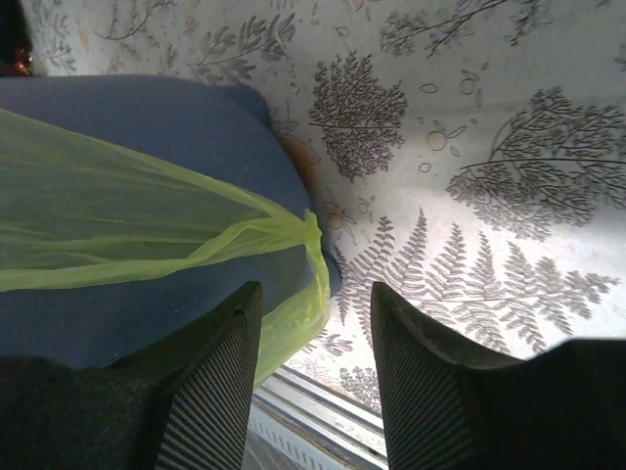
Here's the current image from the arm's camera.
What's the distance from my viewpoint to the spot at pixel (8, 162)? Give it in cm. Maybe 11.4 cm.
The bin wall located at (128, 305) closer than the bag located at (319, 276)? Yes
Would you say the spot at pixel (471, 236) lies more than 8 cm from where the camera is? Yes
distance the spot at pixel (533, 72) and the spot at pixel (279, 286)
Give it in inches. My estimate is 5.2 in.
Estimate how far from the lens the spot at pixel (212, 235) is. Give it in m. About 0.150 m.
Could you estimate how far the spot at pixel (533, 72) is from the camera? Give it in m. Estimated at 0.136 m.
